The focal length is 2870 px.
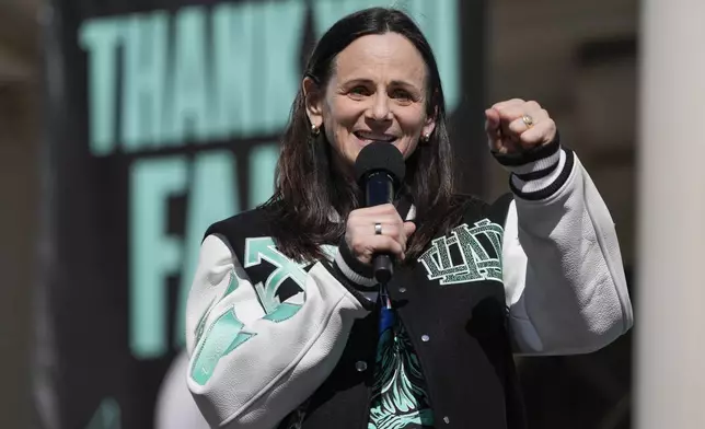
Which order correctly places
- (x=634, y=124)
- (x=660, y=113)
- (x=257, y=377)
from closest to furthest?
1. (x=257, y=377)
2. (x=660, y=113)
3. (x=634, y=124)

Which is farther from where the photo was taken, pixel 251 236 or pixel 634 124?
pixel 634 124

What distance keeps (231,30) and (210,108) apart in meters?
0.36

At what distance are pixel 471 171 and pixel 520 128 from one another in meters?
6.26

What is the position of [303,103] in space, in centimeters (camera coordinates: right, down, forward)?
(-10, -22, 565)

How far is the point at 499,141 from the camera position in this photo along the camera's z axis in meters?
4.70

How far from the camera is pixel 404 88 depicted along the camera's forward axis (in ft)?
17.1

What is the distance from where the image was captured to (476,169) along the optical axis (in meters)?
10.9

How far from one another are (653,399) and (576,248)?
5.71 m

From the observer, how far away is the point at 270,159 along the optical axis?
39.2 feet

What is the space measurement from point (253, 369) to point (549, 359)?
22.9ft

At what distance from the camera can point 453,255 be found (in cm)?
517

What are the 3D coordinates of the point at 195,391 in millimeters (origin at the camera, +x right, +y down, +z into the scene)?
(-266, 300, 4859)

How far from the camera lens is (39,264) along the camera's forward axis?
41.0 feet

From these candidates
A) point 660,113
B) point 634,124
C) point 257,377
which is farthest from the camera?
point 634,124

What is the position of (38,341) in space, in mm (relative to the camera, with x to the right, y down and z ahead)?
(-1344, 547, 12289)

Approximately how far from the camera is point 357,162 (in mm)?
4988

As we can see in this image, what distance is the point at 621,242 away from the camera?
12.2 m

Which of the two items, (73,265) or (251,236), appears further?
(73,265)

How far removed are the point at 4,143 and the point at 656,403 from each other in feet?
23.8

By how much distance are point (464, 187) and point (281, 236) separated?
211 inches

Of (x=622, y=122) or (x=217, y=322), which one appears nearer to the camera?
(x=217, y=322)

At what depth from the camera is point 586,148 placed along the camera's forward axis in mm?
12617
